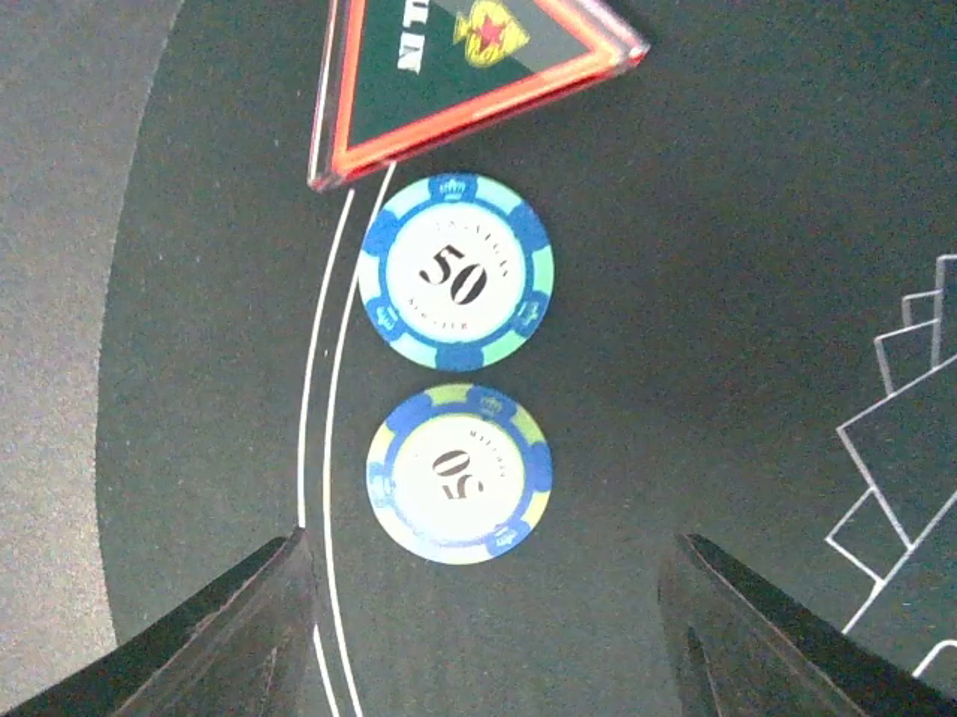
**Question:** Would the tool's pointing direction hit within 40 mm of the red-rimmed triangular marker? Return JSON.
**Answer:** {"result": false}

